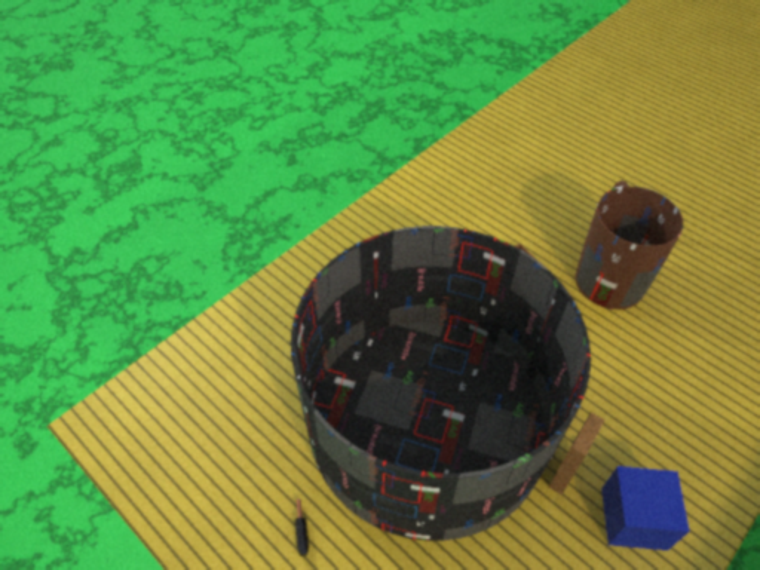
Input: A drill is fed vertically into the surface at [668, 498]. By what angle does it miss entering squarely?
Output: ~0 deg.
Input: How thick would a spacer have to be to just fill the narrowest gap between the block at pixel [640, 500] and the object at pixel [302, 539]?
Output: ~25 cm.
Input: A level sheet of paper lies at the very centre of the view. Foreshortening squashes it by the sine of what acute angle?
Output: ~52 deg.
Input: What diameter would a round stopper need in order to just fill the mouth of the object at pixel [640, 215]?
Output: ~8 cm.
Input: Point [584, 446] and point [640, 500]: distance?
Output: ~7 cm.
